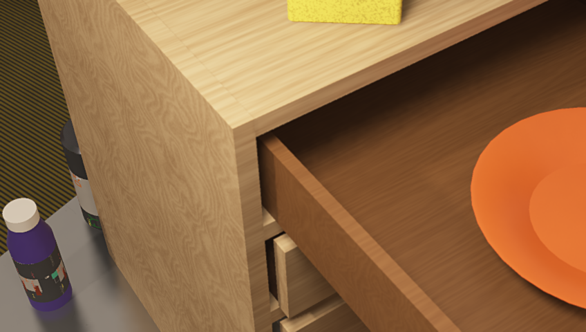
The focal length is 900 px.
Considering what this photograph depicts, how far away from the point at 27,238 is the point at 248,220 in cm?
38.9

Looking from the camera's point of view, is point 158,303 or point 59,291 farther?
point 59,291

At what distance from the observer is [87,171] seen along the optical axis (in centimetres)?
83.9

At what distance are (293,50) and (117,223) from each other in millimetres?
390

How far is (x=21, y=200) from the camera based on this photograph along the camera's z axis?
81.8 centimetres

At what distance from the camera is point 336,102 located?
0.571m

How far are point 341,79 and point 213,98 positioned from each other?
67 millimetres

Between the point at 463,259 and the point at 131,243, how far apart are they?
0.398 metres

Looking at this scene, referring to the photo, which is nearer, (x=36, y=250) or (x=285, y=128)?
(x=285, y=128)

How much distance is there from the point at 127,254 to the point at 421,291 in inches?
19.24

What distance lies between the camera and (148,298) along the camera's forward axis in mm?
841

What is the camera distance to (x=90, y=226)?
0.959 meters

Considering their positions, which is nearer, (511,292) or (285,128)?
(511,292)

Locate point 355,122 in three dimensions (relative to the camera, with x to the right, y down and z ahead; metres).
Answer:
(0.039, -0.027, 0.557)

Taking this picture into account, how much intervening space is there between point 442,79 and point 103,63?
22.8cm

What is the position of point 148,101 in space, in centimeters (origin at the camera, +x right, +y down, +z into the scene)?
(-8.9, -4.0, 55.2)

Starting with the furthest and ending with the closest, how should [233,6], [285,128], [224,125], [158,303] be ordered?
[158,303] > [285,128] > [233,6] > [224,125]

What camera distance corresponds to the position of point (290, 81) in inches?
18.32

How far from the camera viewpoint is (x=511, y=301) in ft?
1.505

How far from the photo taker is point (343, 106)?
0.568 m

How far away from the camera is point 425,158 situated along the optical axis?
0.533 m

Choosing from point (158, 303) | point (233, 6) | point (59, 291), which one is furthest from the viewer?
point (59, 291)

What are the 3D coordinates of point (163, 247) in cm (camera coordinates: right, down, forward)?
(-10.0, 6.3, 69.3)
